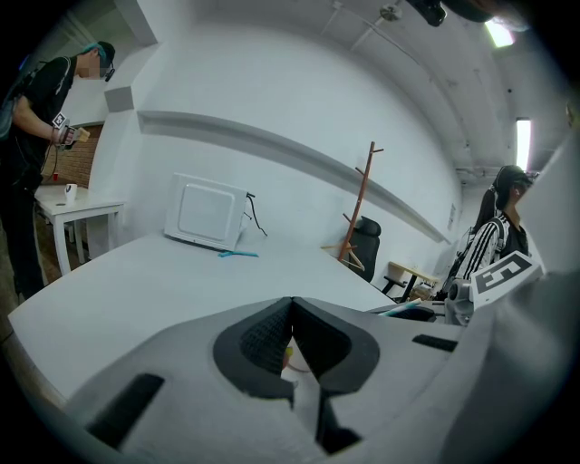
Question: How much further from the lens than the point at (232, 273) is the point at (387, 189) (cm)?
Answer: ~82.4 cm.

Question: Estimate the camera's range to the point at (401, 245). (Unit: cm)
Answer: ~162.0 cm.

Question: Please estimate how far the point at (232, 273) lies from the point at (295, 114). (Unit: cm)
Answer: ~113.9 cm.

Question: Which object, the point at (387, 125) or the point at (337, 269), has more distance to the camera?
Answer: The point at (387, 125).

